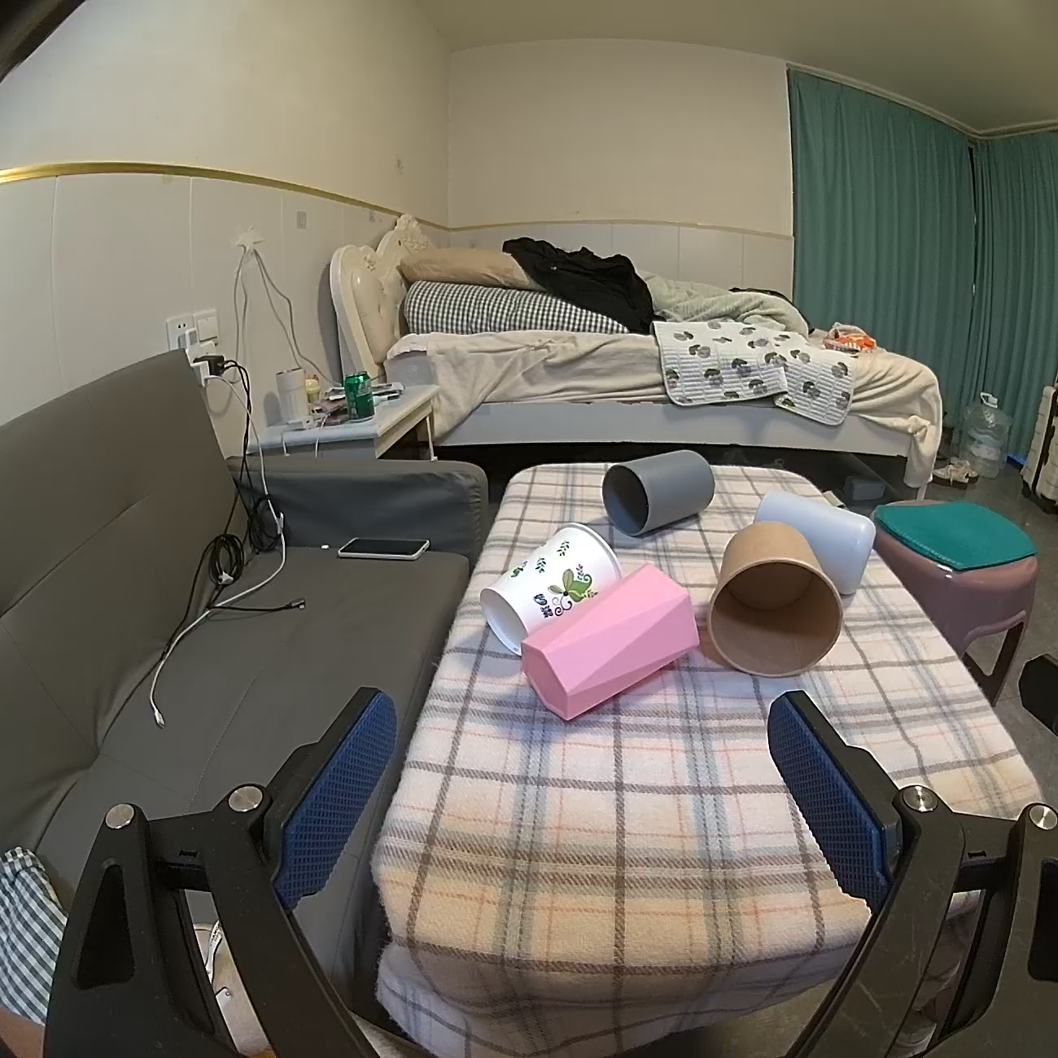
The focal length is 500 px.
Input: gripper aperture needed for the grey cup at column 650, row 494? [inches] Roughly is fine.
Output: Around 3 inches.
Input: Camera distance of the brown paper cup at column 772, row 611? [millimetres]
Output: Around 370 millimetres.
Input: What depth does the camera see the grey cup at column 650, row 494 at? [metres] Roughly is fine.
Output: Around 0.45 metres.
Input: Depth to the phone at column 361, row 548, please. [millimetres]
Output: Around 857 millimetres.
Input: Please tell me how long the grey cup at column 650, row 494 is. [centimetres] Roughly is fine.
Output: Around 12 centimetres.
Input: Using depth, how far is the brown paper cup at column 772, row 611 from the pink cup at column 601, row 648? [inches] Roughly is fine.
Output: Around 7 inches.
